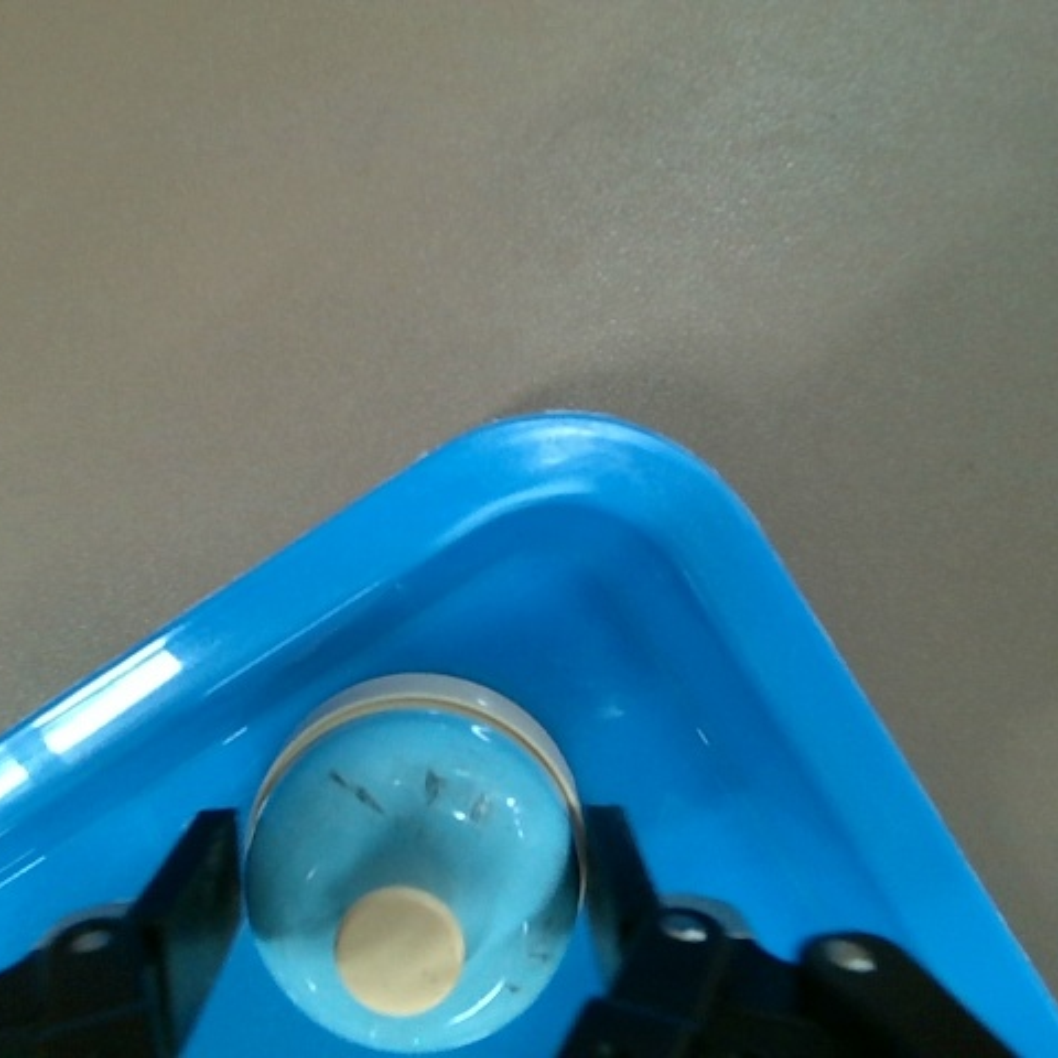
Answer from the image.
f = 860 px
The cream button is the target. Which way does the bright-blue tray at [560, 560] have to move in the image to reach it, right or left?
left

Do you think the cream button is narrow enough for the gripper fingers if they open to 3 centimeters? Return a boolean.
True

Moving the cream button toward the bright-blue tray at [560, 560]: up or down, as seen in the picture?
up

